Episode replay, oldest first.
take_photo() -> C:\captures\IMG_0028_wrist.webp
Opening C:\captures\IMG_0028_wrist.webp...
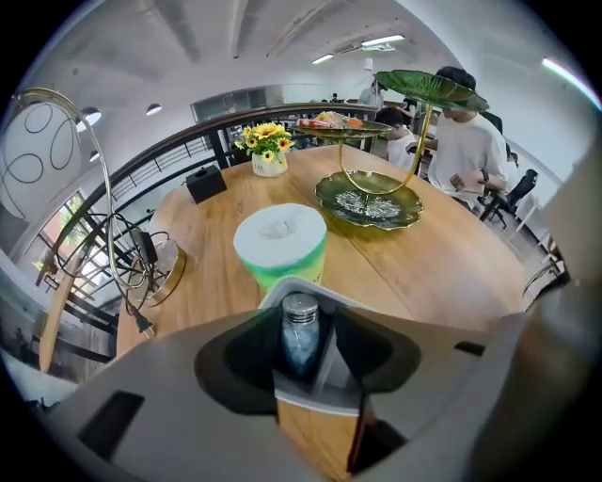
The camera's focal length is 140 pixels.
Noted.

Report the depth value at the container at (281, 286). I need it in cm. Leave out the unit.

12.1

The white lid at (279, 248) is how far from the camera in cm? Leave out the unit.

12.7

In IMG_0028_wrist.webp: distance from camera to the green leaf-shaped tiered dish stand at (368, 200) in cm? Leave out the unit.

31.9

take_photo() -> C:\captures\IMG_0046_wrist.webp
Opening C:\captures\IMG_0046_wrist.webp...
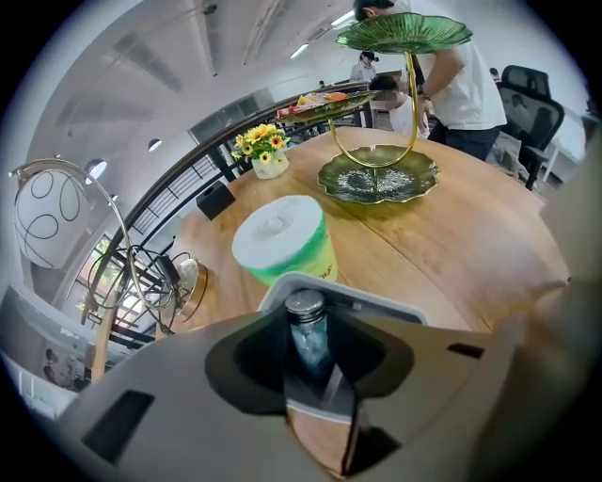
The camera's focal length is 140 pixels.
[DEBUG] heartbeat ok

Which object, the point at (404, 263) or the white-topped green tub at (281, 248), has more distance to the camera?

point at (404, 263)

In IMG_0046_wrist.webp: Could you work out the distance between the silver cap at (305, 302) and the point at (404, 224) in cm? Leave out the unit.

20.3

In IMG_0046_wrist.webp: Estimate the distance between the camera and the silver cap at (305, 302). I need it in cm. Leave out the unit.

10.3

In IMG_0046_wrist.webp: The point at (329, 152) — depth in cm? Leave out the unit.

45.7

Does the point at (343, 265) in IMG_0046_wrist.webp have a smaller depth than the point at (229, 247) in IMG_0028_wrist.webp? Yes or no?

Yes

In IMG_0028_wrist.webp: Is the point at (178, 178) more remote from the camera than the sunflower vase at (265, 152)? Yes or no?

Yes

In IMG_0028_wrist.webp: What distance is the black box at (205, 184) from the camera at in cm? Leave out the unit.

37.8

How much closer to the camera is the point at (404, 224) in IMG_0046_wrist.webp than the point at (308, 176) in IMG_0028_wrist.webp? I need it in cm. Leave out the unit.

24.7

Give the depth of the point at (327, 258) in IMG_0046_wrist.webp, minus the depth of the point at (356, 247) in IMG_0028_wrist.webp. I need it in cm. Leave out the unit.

-10.7

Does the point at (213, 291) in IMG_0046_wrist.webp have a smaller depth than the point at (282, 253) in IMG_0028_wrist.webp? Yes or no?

No

